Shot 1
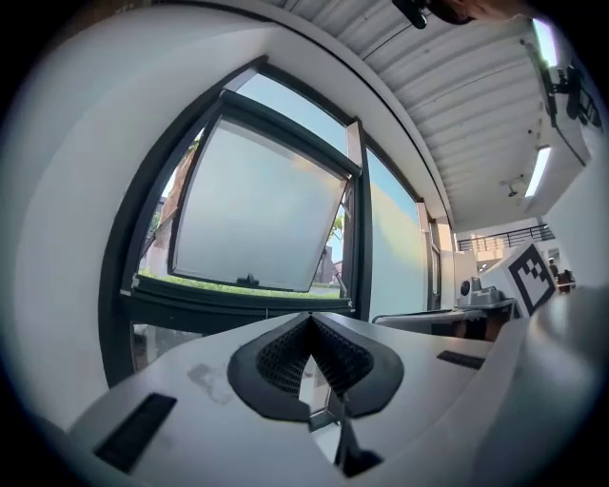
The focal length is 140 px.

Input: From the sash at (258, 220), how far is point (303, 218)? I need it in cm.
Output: roughly 26.0 centimeters
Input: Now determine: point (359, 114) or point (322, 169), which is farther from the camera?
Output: point (359, 114)
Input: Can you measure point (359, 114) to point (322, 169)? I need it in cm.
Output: roughly 81.0 centimeters
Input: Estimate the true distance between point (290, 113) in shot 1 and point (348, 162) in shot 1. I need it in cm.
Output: roughly 49.0 centimeters
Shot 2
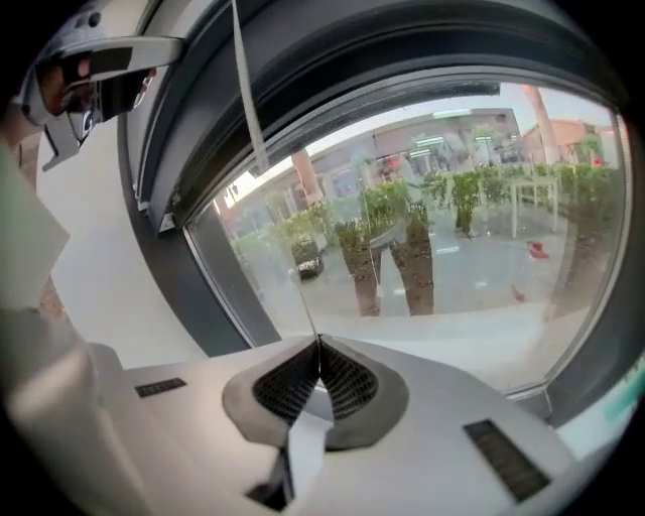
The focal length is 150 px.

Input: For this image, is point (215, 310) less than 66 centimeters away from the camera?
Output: yep
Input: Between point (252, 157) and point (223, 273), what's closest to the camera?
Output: point (252, 157)
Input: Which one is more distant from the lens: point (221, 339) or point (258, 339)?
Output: point (258, 339)
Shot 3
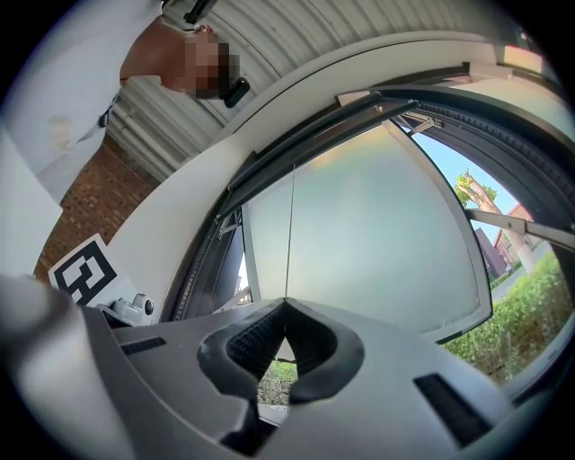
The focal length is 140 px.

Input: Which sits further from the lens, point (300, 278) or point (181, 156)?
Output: point (181, 156)
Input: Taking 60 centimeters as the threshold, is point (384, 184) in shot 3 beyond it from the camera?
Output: nope
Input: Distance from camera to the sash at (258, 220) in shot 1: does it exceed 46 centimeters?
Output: yep
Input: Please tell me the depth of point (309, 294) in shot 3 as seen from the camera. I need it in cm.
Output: roughly 45.1 centimeters
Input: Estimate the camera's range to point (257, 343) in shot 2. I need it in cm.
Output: roughly 44.5 centimeters
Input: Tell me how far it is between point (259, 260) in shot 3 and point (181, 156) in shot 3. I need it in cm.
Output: roughly 196.1 centimeters
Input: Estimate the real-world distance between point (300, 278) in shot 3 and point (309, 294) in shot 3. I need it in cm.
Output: roughly 6.4 centimeters
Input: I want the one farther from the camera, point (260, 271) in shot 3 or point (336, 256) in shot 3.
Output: point (260, 271) in shot 3
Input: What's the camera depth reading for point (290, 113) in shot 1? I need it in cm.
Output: roughly 72.8 centimeters
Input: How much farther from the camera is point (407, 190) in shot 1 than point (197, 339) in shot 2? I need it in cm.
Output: 144.1 centimeters
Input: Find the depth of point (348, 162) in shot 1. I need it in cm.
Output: roughly 76.5 centimeters
